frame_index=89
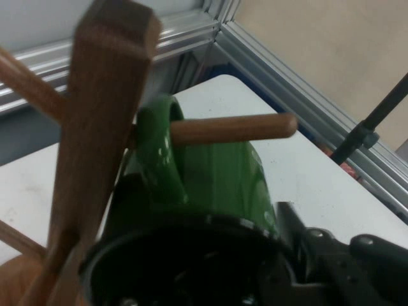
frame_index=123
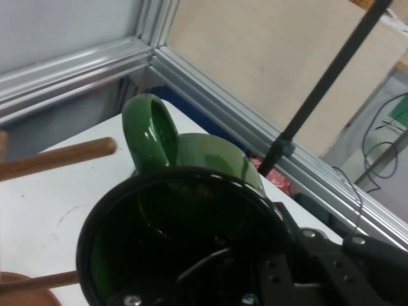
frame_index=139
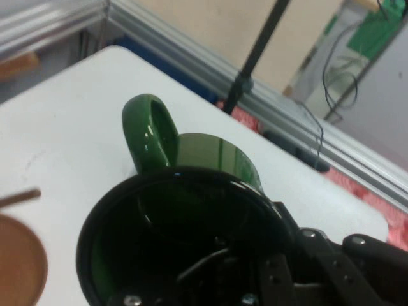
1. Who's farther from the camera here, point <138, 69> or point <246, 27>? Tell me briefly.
Farther: point <246, 27>
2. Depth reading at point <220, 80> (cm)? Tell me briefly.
92.5 cm from the camera.
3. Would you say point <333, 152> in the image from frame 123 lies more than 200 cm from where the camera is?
nope
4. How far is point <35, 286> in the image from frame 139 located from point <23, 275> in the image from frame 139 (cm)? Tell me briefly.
Roughly 1.9 cm in a straight line.
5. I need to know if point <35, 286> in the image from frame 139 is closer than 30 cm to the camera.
nope
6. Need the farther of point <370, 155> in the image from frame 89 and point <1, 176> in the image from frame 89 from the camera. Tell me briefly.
My answer is point <370, 155> in the image from frame 89.
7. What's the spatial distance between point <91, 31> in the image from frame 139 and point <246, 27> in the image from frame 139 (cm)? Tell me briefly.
They're about 39.8 cm apart.
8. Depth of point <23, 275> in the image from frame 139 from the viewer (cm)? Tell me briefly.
It's roughly 41.9 cm from the lens.
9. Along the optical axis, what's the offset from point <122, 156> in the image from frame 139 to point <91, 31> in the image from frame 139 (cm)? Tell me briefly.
Around 41.2 cm, I think.
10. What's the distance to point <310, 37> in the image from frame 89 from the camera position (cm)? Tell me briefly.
I'd estimate 86.5 cm.
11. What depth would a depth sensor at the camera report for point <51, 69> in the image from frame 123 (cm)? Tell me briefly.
Its depth is about 76.8 cm.
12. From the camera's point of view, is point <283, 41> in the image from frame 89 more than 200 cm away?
nope
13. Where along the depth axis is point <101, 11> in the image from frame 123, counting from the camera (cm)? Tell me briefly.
Roughly 82.2 cm.
